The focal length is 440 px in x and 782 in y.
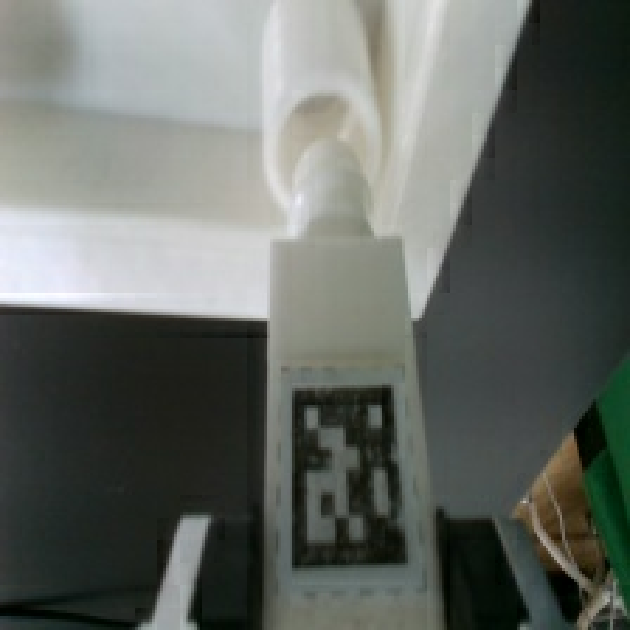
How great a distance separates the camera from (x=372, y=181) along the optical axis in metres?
0.13

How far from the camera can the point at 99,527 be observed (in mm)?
294

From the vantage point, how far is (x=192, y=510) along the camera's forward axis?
0.963 feet

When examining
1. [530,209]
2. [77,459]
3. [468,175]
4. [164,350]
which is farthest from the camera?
[77,459]

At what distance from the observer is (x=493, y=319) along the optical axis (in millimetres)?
218

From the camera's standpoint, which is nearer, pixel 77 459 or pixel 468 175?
pixel 468 175

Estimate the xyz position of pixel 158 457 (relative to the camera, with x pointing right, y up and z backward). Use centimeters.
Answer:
(-9.2, -4.8, -25.6)

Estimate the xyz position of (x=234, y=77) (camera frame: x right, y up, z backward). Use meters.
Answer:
(-0.027, 0.041, -0.140)

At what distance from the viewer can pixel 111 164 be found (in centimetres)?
13.6

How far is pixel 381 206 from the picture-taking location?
137 millimetres

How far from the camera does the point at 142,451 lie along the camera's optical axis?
0.825 feet

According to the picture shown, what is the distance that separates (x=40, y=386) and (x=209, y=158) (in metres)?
0.13

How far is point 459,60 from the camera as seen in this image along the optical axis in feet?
0.37

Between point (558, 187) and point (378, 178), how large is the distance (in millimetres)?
91

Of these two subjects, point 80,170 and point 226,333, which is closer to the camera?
point 80,170

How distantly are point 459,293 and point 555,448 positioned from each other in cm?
13.6

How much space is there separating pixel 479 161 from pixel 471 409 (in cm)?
11.4
